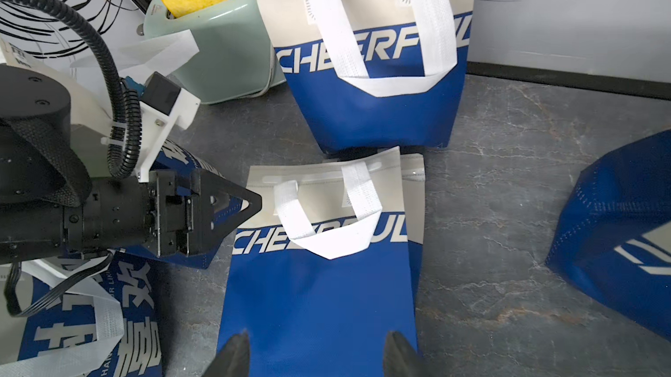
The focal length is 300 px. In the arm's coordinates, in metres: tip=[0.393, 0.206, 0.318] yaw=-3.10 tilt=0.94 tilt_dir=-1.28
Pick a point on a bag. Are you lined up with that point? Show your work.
Bag: at (323, 289)
Where the gripper would land if lowered vertically: (399, 331)
Error right in the picture: about -0.053 m
Error up in the picture: about 0.033 m
Picture right, in the arm's axes = (cos(yaw), sin(yaw)) = (cos(-3.10), sin(-3.10)) = (-0.999, -0.042)
Picture up, in the arm's axes = (-sin(yaw), cos(yaw)) = (0.042, -0.999)
Move = error right * picture right + error up * picture up = -0.053 * (-0.999, -0.042) + 0.033 * (0.042, -0.999) = (0.054, -0.031) m
New position = tip + move = (0.393, 0.206) + (0.054, -0.031) = (0.447, 0.175) m
Length of the move = sqrt(0.054^2 + (-0.031)^2) = 0.062 m
Lined up (within 0.02 m)? 0.062 >= 0.02, so no
